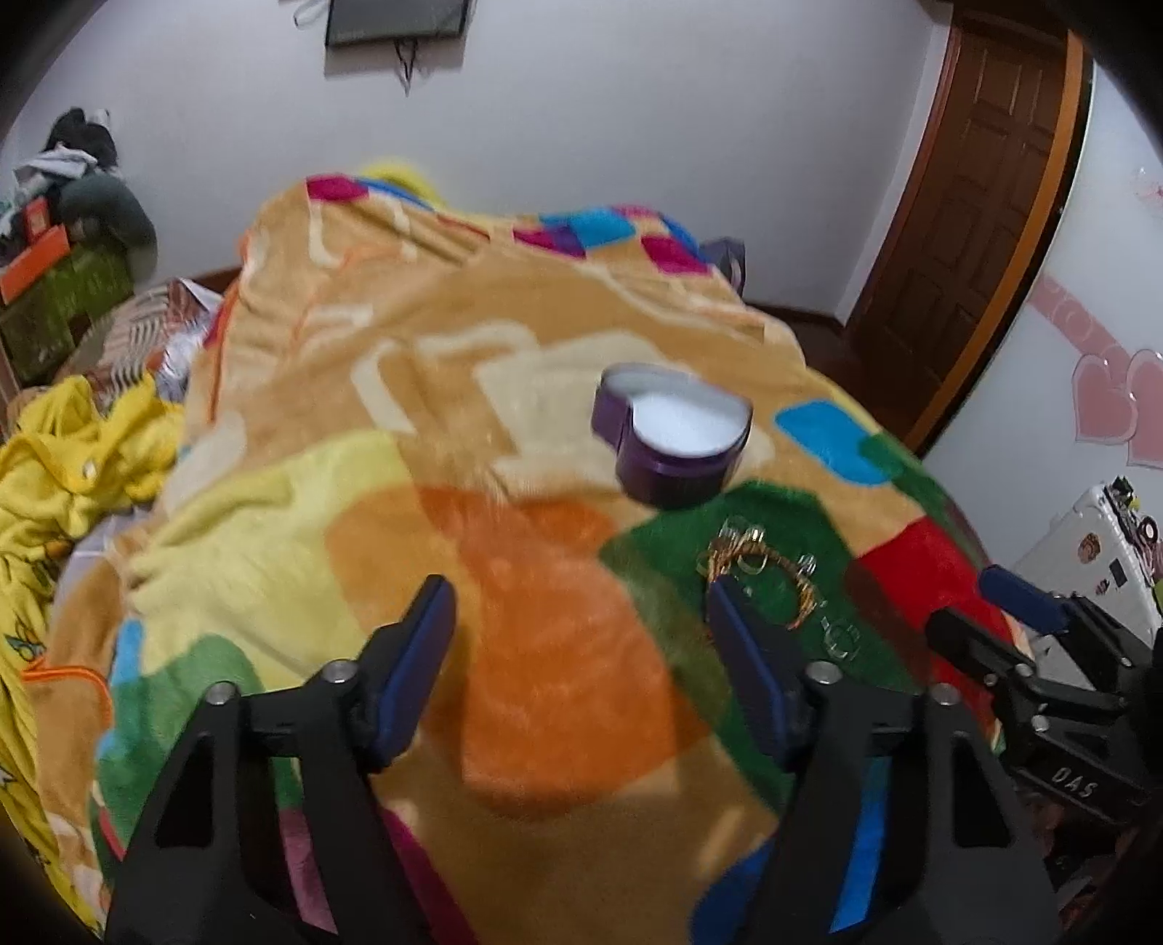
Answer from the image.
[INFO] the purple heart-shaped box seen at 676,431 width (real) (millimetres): 94
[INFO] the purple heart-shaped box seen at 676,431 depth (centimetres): 25.7
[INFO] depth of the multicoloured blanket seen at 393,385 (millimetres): 265
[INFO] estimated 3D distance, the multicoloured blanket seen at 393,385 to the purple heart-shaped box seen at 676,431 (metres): 0.178
